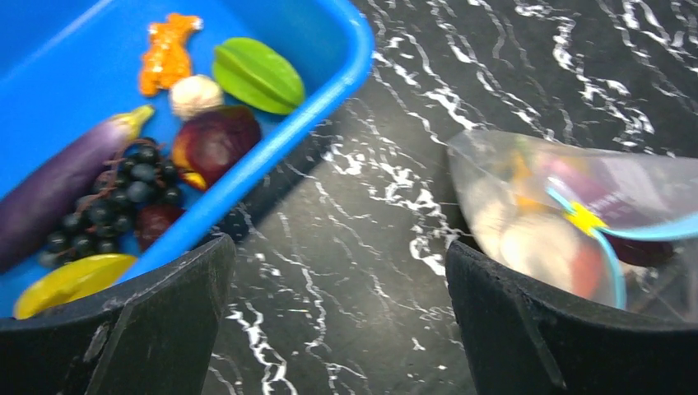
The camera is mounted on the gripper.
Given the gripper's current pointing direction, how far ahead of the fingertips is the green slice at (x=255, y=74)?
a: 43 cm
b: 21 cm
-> b
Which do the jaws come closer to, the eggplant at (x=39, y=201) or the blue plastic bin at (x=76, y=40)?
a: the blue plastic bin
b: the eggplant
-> b
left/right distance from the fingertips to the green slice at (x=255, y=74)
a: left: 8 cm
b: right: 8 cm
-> a
